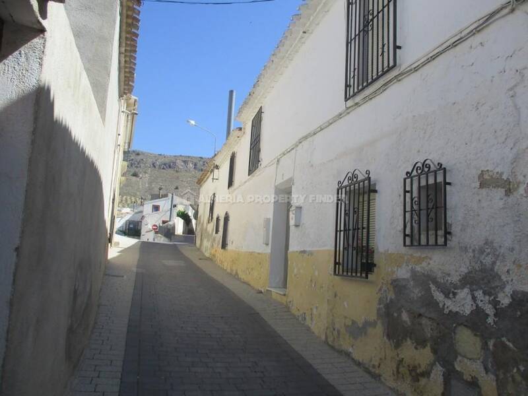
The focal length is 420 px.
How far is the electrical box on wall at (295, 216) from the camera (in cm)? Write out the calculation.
Endpoints: (296, 206), (295, 226)
Actual size ≈ 35.1 cm
Apparent size = √((296 − 295)² + (226 − 206)²) = 20 px
Depth = focal length × actual size ÷ apparent size = 420 × 35.1 ÷ 20 = 737.1 cm
